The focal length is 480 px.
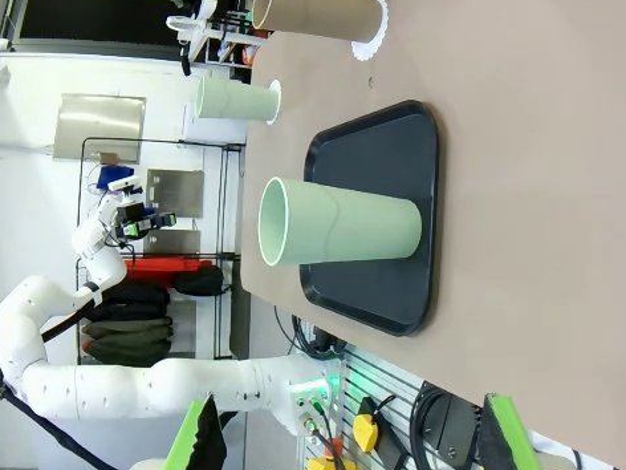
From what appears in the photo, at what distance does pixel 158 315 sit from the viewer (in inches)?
159.42

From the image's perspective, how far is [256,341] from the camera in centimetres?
393.4

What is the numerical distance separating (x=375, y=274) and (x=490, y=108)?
0.256 meters

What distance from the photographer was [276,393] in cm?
95.6

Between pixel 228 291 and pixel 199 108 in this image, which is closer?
pixel 199 108

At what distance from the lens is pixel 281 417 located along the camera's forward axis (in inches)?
38.43

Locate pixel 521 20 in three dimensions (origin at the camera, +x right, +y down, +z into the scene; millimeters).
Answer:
(185, -199, 378)

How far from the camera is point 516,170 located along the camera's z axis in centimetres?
38.7

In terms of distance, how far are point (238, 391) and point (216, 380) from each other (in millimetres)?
52

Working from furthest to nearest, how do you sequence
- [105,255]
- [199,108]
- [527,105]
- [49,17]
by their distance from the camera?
1. [49,17]
2. [105,255]
3. [199,108]
4. [527,105]

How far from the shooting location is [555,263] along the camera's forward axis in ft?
1.127

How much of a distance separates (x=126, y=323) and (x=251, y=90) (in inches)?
135.67

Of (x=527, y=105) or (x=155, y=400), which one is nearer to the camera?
(x=527, y=105)

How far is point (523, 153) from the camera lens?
1.249ft

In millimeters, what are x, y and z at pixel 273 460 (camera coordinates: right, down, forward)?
(-326, 1760, 3480)

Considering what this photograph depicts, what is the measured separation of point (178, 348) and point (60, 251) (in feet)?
4.631

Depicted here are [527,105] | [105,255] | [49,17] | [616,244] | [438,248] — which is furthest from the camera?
[49,17]

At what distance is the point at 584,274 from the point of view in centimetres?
31.7

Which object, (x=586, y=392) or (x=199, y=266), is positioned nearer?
(x=586, y=392)

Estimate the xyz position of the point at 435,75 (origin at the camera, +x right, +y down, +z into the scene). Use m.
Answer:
(0.132, -0.177, 0.495)

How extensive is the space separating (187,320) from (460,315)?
4.123 meters

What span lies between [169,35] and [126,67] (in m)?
0.538

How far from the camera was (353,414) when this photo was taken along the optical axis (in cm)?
91.2
